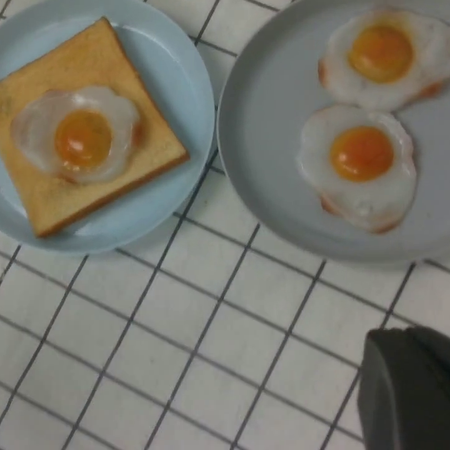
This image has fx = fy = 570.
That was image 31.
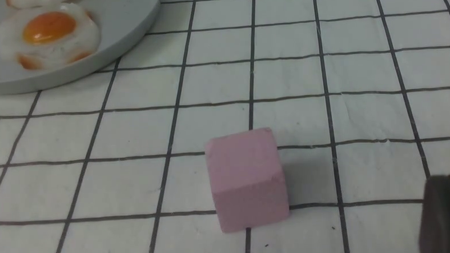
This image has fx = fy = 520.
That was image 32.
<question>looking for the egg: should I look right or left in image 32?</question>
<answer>left</answer>
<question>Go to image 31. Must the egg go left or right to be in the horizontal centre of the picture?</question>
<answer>right</answer>
